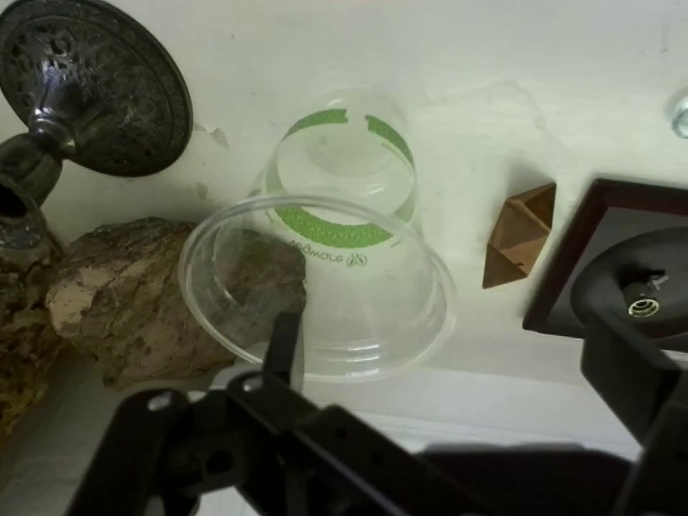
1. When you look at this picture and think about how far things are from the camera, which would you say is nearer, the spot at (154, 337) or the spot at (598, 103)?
the spot at (598, 103)
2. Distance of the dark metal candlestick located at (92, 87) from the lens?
232 mm
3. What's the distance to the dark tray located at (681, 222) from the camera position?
252 mm
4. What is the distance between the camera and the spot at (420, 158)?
258 mm
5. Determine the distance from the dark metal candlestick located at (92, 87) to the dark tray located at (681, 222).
279 mm
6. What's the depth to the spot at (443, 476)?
78 mm
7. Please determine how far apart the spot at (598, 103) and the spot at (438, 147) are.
70 mm
